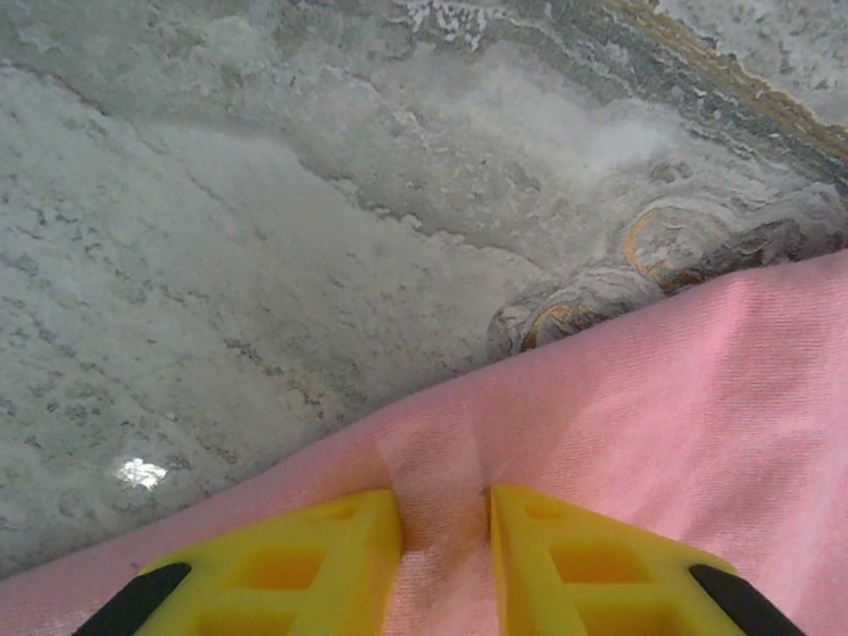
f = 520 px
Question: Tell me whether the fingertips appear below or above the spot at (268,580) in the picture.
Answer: above

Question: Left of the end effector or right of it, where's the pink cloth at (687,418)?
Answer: right

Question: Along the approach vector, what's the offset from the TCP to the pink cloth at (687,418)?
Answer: 0.7 centimeters

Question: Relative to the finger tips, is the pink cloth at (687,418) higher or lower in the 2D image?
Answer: higher

